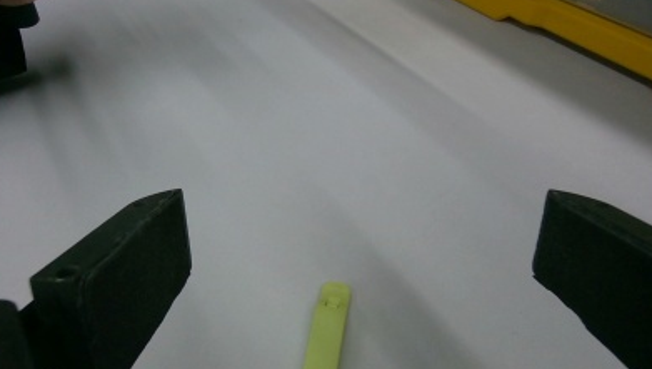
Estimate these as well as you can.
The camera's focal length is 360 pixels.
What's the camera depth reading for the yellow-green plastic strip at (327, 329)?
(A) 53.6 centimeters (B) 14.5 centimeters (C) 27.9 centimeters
B
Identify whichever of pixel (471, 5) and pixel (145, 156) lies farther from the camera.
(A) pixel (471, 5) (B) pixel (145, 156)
A
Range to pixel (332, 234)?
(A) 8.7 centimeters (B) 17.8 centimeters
B
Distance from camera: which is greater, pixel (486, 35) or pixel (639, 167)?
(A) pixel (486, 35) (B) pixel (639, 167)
A
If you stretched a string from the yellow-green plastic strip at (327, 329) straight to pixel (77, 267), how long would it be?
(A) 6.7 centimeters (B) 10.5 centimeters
B
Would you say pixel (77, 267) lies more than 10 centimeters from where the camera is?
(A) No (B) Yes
A
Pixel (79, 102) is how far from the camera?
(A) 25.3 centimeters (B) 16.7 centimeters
A
